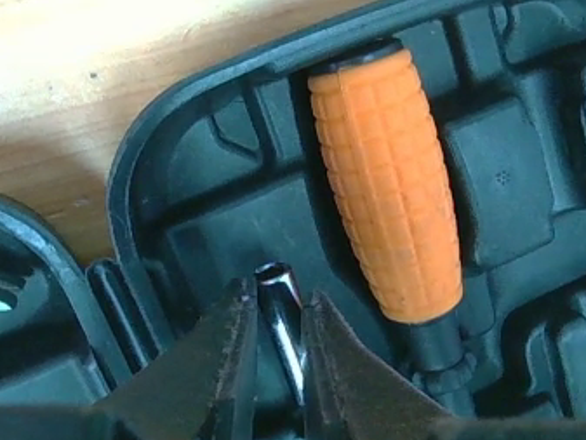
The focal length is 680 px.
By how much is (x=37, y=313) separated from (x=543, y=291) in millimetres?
129

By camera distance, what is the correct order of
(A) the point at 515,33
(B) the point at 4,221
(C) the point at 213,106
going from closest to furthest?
(B) the point at 4,221, (C) the point at 213,106, (A) the point at 515,33

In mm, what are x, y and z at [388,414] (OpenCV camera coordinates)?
(11, 23, 80)

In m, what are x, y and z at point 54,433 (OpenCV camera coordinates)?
(-0.012, 0.011, 0.033)

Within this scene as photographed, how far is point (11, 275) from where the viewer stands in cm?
14.9

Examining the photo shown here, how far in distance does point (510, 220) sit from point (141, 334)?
9.0 centimetres

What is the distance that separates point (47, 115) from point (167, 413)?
101 millimetres

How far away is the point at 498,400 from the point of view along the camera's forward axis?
0.595ft

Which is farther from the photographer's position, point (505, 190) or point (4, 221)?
point (505, 190)

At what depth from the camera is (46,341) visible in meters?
0.148

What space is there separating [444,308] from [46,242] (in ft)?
0.295

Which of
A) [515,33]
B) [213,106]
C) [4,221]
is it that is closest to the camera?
[4,221]

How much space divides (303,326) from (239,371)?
30 millimetres

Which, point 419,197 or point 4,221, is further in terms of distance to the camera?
point 419,197

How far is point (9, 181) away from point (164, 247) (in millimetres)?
43

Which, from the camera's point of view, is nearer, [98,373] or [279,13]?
[98,373]

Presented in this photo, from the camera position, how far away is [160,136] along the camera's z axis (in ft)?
0.459

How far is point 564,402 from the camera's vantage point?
184mm

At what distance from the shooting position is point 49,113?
157mm

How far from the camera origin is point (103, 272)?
0.447 ft

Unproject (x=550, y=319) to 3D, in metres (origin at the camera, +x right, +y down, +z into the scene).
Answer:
(0.068, 0.026, 0.180)

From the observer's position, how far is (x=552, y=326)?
17.9cm

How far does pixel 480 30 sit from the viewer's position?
16.6 cm
